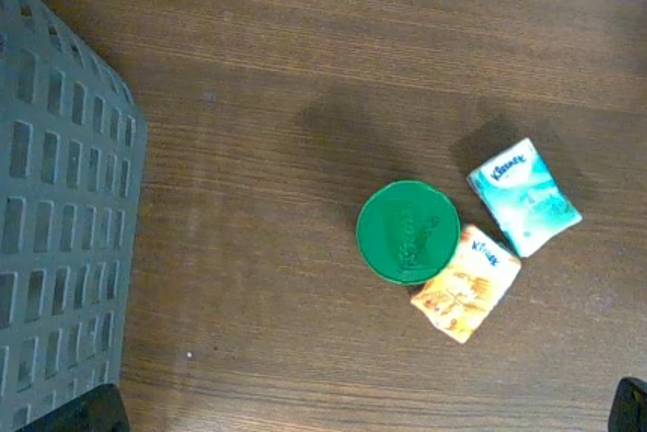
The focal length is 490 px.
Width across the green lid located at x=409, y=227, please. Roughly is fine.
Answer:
Somewhere near 0.06 m.
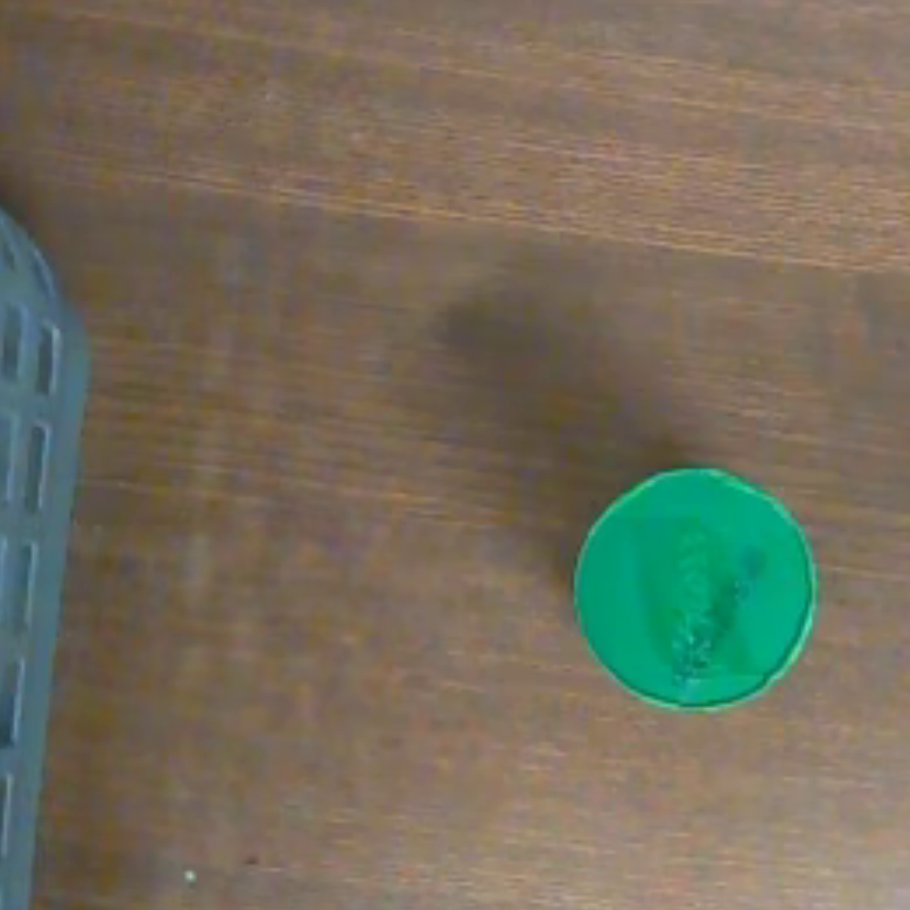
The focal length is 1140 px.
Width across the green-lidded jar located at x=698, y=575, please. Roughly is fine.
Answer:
Somewhere near 0.07 m.
